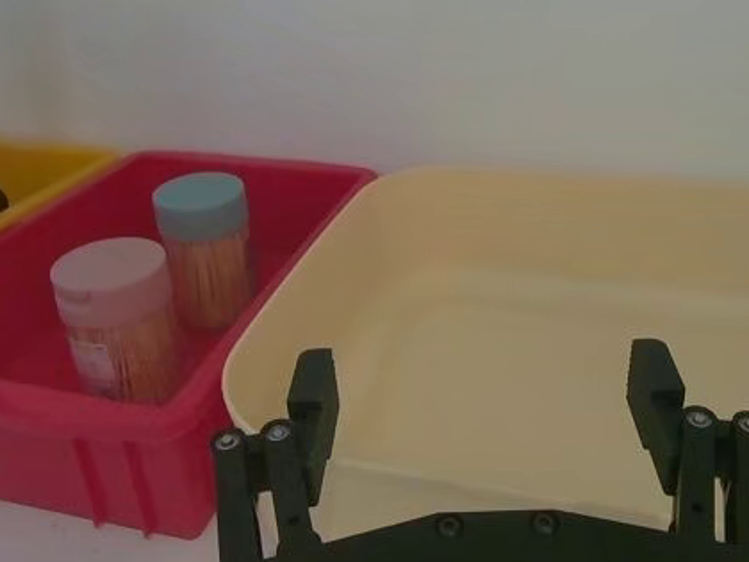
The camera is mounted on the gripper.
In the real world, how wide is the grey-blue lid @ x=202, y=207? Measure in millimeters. 46 millimeters
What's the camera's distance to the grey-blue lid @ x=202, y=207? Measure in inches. 14.6 inches
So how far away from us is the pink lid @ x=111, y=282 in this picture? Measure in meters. 0.303 meters
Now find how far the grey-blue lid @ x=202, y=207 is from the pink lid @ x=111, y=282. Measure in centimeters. 7.6 centimeters
